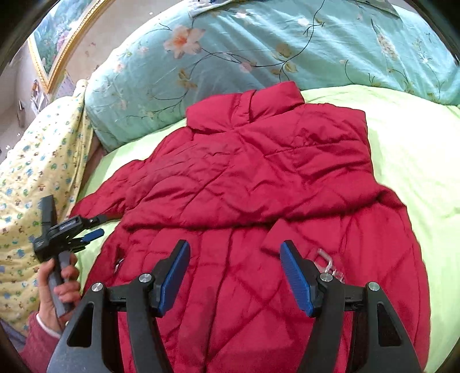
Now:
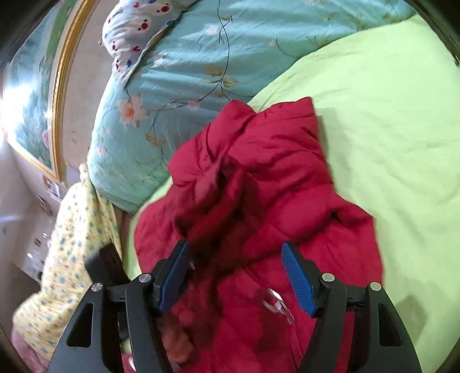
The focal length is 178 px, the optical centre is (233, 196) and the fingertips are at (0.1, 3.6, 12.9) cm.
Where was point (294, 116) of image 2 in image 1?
[350, 117]
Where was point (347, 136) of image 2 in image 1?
[382, 154]
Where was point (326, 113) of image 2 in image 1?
[368, 131]
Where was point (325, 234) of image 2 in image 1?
[360, 212]
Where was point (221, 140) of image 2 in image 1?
[269, 106]
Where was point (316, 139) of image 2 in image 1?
[367, 141]
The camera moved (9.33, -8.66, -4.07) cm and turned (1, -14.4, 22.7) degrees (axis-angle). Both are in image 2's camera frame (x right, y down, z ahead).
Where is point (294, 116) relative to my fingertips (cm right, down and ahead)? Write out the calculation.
Match in image 1: (350, 117)
Lens distortion: too large to triangulate
Estimated depth ≈ 19.6 cm
Right of the camera ≈ 7.6 cm
Down from the camera ≈ -10.0 cm
Offset = (right, down, depth) - fingertips = (7.6, -10.0, 19.6) - (0.1, 3.6, 12.9) = (7.5, -13.6, 6.7) cm
Would closing now pinch that exact spot? no
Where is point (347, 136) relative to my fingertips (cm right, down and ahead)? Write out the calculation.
Match in image 1: (382, 154)
Lens distortion: too large to triangulate
Estimated depth ≈ 18.4 cm
Right of the camera ≈ 14.7 cm
Down from the camera ≈ -7.8 cm
Offset = (right, down, depth) - fingertips = (14.7, -7.8, 18.4) - (0.1, 3.6, 12.9) = (14.6, -11.4, 5.5) cm
Would closing now pinch that exact spot? no
